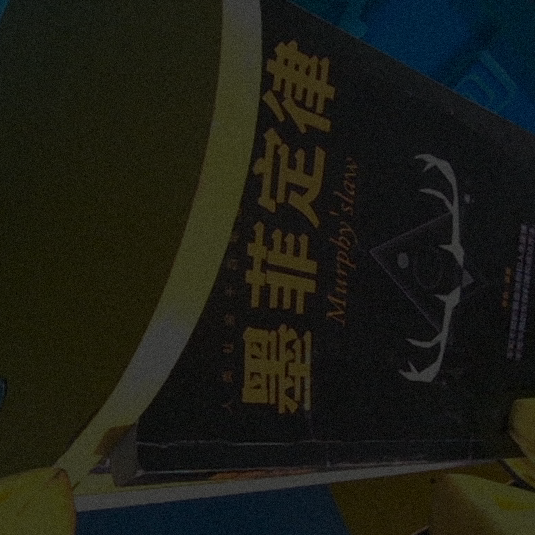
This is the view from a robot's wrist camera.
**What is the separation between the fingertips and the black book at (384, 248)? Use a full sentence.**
Measured from the fingertips, the black book at (384, 248) is 12.1 cm away.

